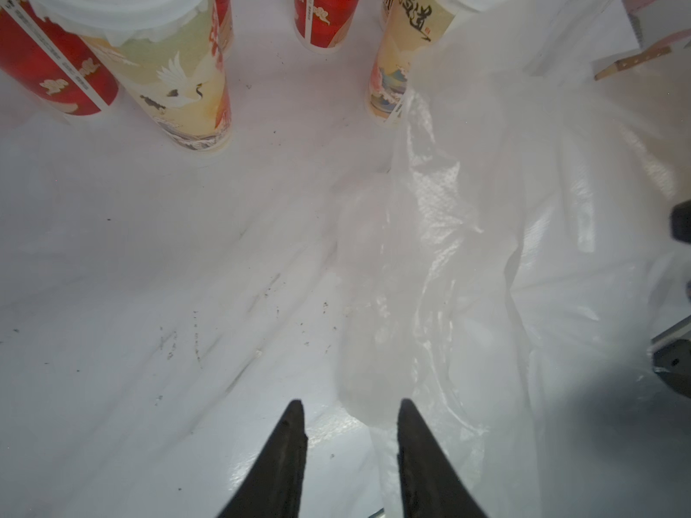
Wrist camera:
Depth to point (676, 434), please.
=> 328mm
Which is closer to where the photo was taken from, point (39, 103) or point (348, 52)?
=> point (39, 103)
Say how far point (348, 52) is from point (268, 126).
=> 131mm
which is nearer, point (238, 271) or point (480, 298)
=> point (238, 271)
